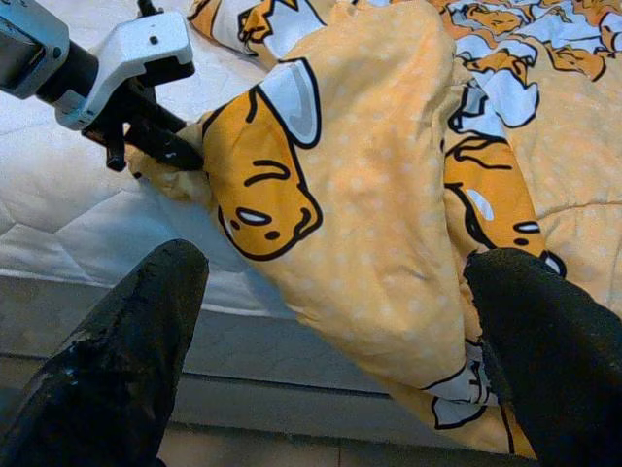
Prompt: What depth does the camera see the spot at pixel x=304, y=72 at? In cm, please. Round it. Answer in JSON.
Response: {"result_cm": 37}

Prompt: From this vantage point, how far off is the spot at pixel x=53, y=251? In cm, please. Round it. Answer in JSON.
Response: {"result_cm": 39}

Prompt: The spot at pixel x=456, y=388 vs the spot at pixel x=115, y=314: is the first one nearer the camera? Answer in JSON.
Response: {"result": false}

